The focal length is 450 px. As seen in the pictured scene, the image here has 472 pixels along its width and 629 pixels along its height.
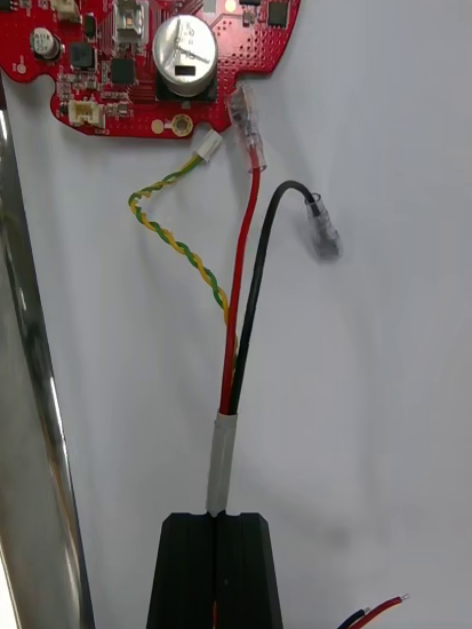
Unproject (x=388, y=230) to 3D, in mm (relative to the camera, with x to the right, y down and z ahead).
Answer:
(45, -25, 136)

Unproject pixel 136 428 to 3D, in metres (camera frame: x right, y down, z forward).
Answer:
(-0.035, 0.040, 0.158)

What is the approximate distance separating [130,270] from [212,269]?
0.026 meters

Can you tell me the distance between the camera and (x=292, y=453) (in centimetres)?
15.8

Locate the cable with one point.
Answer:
(249, 323)

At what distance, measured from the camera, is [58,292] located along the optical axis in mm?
147

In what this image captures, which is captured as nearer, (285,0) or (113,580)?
(285,0)

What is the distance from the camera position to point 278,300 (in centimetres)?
14.3

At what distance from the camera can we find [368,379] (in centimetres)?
14.9

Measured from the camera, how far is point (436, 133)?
0.129 metres

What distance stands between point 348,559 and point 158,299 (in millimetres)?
119

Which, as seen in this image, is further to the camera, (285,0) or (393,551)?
(393,551)

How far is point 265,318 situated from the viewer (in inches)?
5.71

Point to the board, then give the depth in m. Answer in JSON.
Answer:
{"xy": [100, 10], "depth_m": 0.116}

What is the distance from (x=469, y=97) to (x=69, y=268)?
0.129 m

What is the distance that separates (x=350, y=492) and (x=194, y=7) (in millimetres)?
159

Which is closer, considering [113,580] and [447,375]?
[447,375]

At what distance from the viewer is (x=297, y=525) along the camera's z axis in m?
0.165

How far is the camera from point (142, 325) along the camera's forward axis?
0.148 metres
